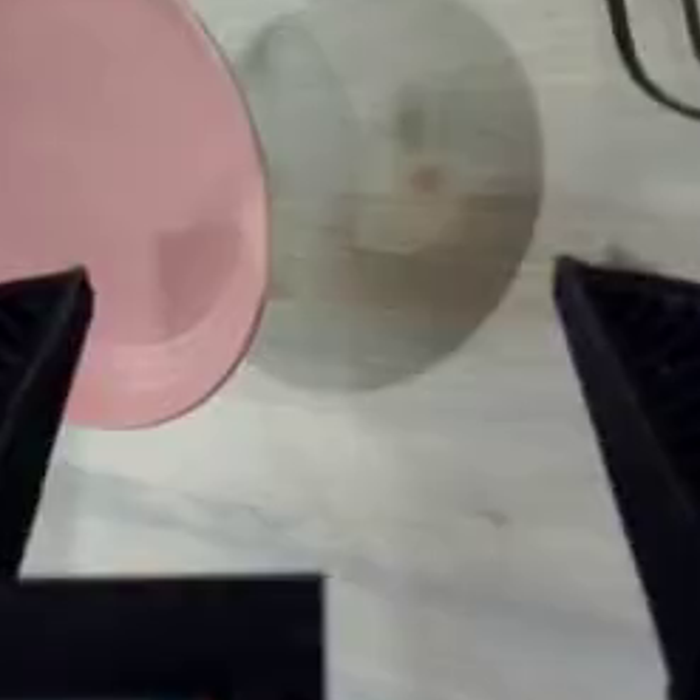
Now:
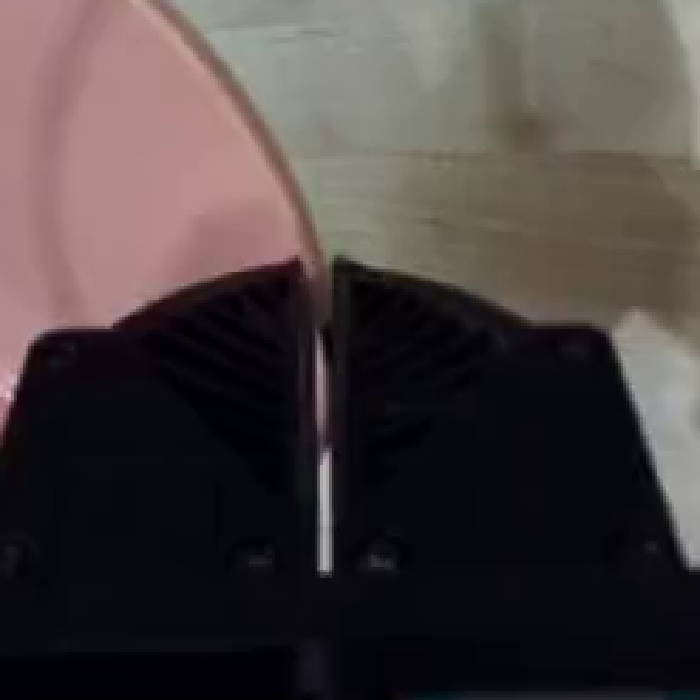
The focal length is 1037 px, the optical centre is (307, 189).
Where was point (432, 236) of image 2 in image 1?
[347, 259]
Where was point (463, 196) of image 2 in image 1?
[376, 228]
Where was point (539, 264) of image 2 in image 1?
[429, 281]
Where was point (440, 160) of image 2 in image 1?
[361, 200]
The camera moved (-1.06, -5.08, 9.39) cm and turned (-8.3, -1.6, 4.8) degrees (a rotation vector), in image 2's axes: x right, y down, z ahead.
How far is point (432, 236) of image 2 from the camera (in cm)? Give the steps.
Match in image 1: (347, 259)
Lens distortion: small
Corrected for the turn = (347, 259) rotated by (8.3, 1.6, -4.8) degrees = (376, 104)
Parallax in y = 104 - 236 = -132 px
Pixels from centre = 104 - 189 = -85 px
Depth = (focal length · move down - pixels from centre · move ahead) / parallax = (1037 · (-5.08) - (-85) · 9.39) / (-132) = (-5267.96 - (-798.15)) / (-132) = -4469.81 / (-132) = 33.9 cm
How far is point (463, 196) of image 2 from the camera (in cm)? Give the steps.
Match in image 1: (376, 228)
Lens distortion: small
Corrected for the turn = (376, 228) rotated by (8.3, 1.6, -4.8) degrees = (402, 70)
Parallax in y = 70 - 196 = -126 px
Pixels from centre = 70 - 189 = -119 px
Depth = (focal length · move down - pixels from centre · move ahead) / parallax = (1037 · (-5.08) - (-119) · 9.39) / (-126) = (-5267.96 - (-1117.41)) / (-126) = -4150.55 / (-126) = 32.9 cm
